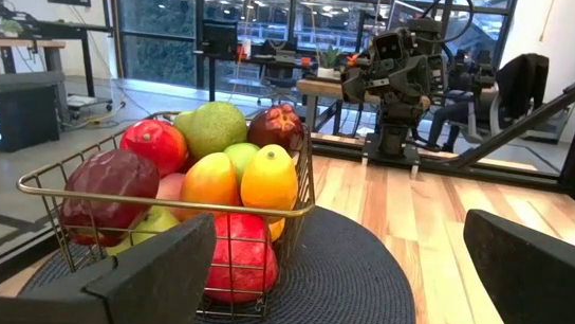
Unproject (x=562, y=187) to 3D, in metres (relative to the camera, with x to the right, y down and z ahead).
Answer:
(0.560, 0.052, 0.654)

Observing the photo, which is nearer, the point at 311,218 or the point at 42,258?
the point at 42,258

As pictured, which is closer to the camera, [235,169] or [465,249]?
[235,169]

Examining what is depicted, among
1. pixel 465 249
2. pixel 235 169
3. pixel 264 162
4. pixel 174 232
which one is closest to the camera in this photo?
pixel 174 232

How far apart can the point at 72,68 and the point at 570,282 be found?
4.747m

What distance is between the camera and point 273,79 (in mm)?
3515

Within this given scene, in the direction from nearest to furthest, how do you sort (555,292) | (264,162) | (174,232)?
(555,292)
(174,232)
(264,162)

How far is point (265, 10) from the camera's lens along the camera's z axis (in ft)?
11.912

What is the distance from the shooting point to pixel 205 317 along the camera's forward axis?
30.5 cm

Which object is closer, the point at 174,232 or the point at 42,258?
the point at 174,232

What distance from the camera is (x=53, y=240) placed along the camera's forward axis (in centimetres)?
39.3

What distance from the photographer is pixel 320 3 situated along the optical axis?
136.79 inches

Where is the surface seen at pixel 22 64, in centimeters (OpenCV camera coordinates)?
(-242.9, -89.9, 328.8)

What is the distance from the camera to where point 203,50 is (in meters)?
3.691

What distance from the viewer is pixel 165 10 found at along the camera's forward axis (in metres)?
4.116

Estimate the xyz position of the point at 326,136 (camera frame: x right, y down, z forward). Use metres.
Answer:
(0.098, -0.065, 0.859)

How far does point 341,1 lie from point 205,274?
3.751 metres

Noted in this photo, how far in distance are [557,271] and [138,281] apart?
86 millimetres

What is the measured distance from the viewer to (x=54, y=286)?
2.55 inches

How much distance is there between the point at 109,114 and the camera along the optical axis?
356.7 centimetres

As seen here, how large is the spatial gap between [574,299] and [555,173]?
2.824 feet

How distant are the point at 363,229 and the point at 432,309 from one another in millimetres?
151

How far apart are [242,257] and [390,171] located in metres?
0.478
